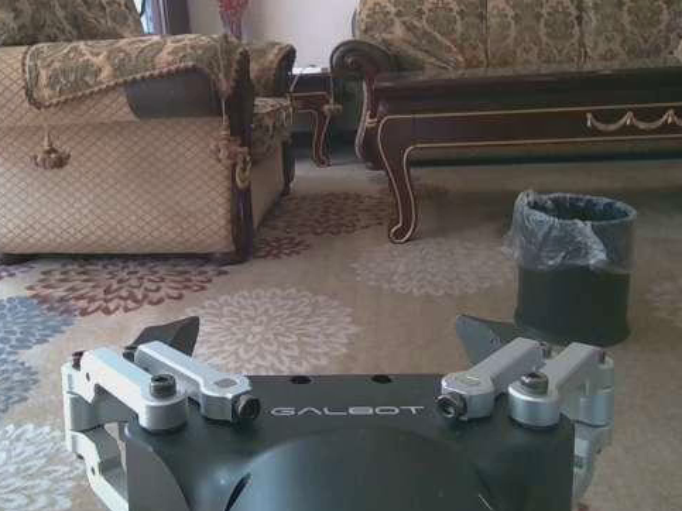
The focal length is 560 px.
A ruler laid along the bin at (573, 266) would read about 0.32 m.
Comparing the table at (552, 107) and the bin at (573, 266), the smaller distance from the camera belongs to the bin.
Measured point to point, the table at (552, 107) and the bin at (573, 266) are 0.71 m apart.
